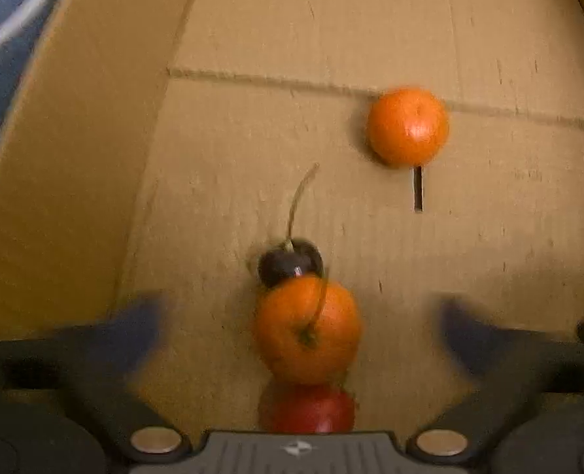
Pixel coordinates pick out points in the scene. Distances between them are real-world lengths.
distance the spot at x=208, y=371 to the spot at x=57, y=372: 12.1 cm.
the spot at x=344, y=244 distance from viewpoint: 21.7 cm.
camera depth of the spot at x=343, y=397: 17.2 cm.
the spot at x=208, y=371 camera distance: 19.6 cm.
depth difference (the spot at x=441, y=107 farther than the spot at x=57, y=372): 13.4 cm.
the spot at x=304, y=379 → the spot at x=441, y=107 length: 13.6 cm.
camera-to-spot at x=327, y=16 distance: 25.7 cm.
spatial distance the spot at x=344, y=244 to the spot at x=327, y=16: 13.5 cm.
